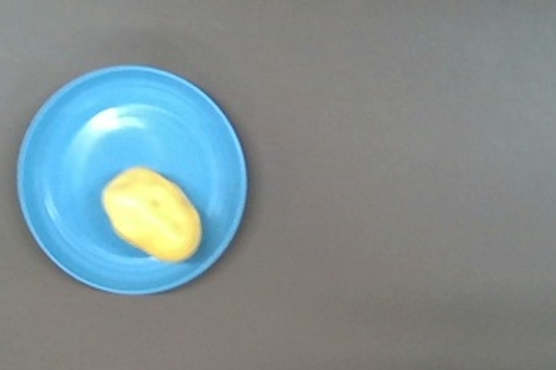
- Depth of the plate at pixel (65, 156) from the viewer in cm?
- About 58.9 centimeters from the camera.
- What length does the potato at pixel (151, 213) have in cm?
- I'd say 9.3 centimeters.
- Is the breadth of the plate at pixel (65, 156) smaller than 50 centimeters? True or false?
- True
- Set the gripper width for the potato at pixel (151, 213): how wide is it in cm?
- 6.2 centimeters
- the depth at the potato at pixel (151, 213) in cm?
- Its depth is about 54.9 centimeters.
